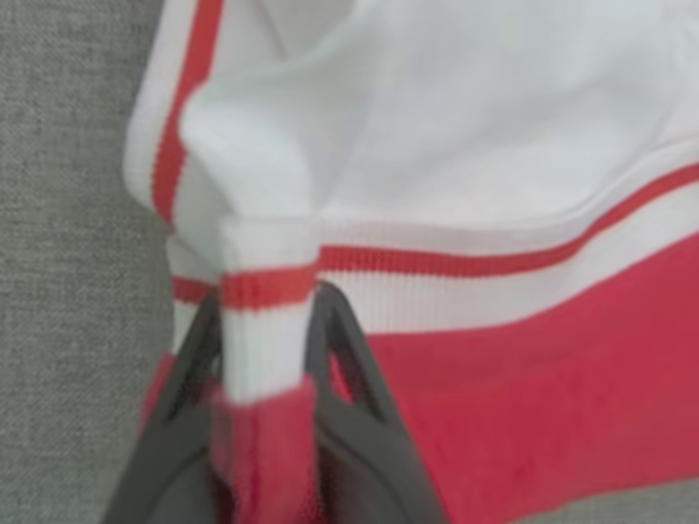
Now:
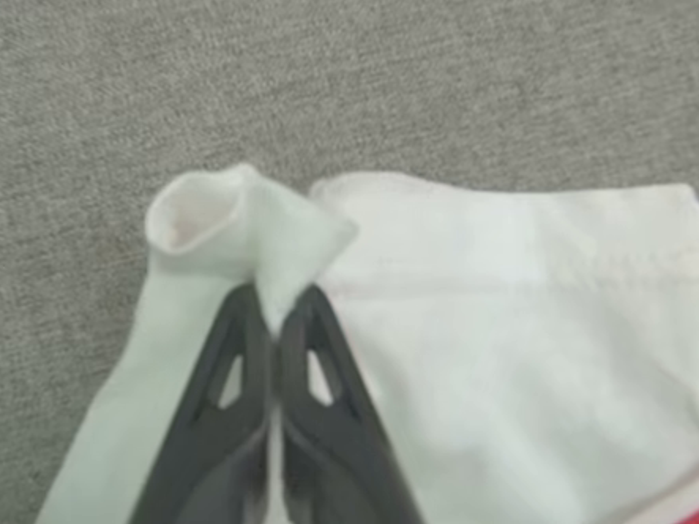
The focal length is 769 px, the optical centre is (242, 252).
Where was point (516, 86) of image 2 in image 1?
out of view
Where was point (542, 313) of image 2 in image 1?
out of view
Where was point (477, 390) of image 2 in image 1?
out of view
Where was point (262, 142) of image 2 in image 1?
out of view
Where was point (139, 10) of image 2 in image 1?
out of view
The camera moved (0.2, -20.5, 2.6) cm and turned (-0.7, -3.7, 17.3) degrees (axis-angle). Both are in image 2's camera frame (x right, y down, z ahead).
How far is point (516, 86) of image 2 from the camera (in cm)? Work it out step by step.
Match in image 1: out of view, so can't triangulate
Depth by eye ≈ 14.9 cm
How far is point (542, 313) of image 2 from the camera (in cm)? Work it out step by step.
Match in image 1: out of view, so can't triangulate
Depth by eye ≈ 14.0 cm
